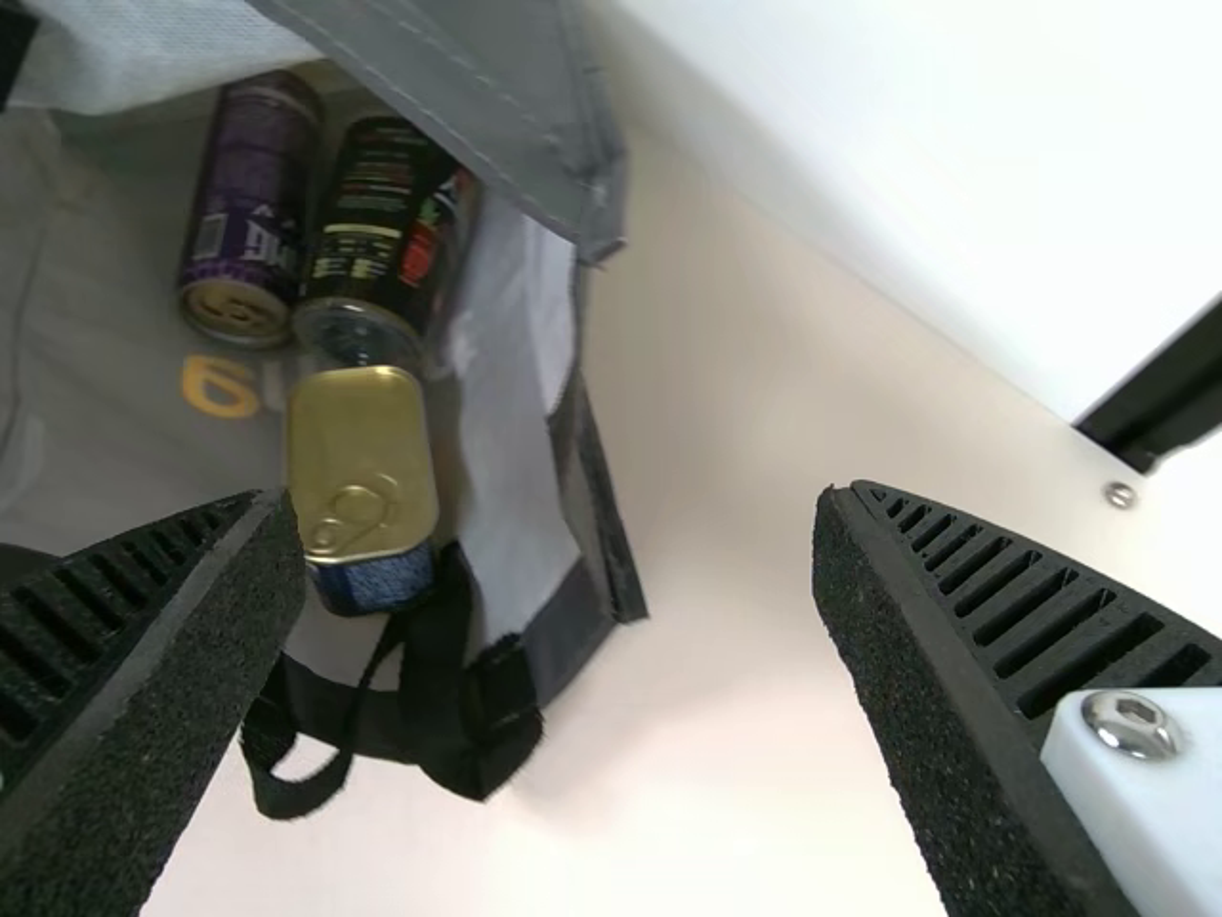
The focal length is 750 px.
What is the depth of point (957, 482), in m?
0.362
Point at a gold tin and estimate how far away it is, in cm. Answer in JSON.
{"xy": [358, 449], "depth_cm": 29.1}
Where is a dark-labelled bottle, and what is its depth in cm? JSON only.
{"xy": [392, 218], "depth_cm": 34.0}
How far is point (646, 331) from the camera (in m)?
0.396
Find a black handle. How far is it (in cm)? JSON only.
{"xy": [442, 709], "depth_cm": 27.0}
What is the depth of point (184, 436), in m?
0.321
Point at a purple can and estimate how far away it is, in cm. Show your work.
Position in the image: (251, 213)
Endpoints: (195, 197), (306, 216)
Size in the image = sqrt((306 - 195)^2 + (216 - 197)^2) = 113 px
Real size ≈ 4.9 cm
Distance from the camera = focal length * real size / size in the image = 750 * 4.9 / 113 = 32.5 cm
